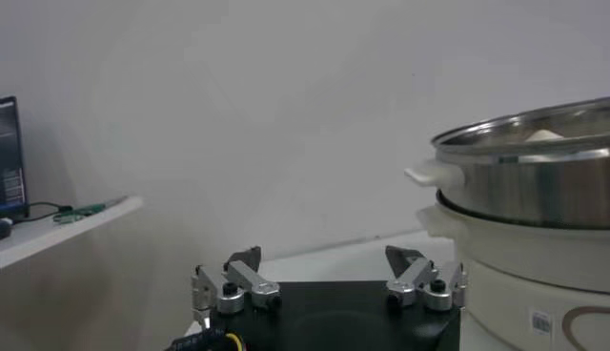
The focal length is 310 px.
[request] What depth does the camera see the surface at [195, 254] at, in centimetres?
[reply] In camera coordinates, the surface at [195, 254] has a depth of 73 cm.
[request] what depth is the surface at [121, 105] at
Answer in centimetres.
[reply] Seen from the camera, the surface at [121, 105] lies at a depth of 67 cm.
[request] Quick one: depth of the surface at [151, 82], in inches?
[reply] Measured from the camera, the surface at [151, 82] is 26 in away.
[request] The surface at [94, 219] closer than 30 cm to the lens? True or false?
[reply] False.
